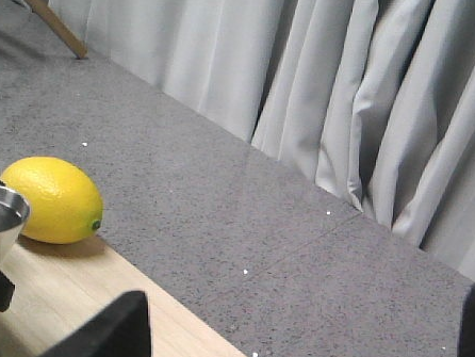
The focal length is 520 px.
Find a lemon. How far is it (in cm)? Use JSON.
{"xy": [67, 205], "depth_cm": 39.9}
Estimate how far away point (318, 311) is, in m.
0.491
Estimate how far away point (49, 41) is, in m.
0.884
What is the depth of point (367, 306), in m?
0.522
